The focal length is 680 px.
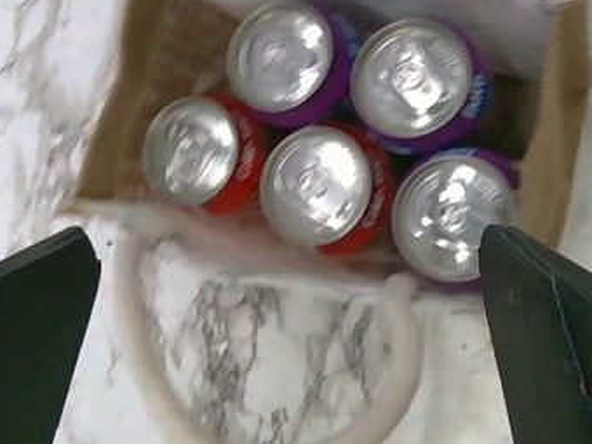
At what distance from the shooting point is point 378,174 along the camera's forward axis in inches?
12.35

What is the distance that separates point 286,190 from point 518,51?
0.13 metres

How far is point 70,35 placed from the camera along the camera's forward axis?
520mm

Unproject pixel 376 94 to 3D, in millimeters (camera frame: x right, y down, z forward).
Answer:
(37, -58, 308)

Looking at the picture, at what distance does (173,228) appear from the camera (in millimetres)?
326

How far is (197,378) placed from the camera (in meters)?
0.47

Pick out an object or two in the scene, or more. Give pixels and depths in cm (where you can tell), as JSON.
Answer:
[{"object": "red can", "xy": [316, 188], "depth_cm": 31.7}, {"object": "bag", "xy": [561, 122]}, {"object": "purple can", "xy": [418, 77], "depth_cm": 30.0}]

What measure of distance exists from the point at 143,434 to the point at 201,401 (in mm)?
52

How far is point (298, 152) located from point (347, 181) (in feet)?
0.09

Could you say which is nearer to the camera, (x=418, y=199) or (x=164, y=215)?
(x=418, y=199)

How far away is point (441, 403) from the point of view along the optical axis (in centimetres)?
41.0

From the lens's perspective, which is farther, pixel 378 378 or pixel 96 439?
pixel 96 439

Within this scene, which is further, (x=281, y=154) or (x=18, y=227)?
(x=18, y=227)

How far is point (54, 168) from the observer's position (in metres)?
0.52

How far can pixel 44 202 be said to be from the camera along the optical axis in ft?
1.72

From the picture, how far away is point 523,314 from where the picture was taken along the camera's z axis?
0.12 meters

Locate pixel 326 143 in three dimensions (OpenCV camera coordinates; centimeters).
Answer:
(1.4, -3.7, 31.6)

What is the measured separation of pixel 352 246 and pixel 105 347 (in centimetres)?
25.3
